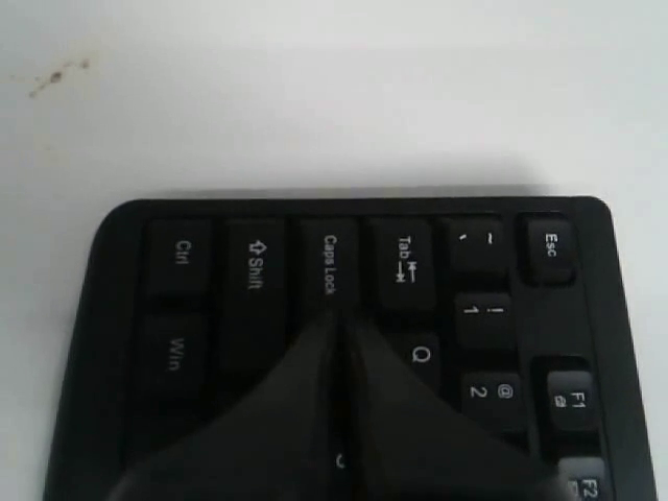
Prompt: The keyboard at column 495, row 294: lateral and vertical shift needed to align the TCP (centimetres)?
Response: Just 4 cm right and 1 cm up.

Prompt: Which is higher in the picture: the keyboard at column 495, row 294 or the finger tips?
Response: The keyboard at column 495, row 294 is higher in the picture.

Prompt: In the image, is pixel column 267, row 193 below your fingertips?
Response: No.

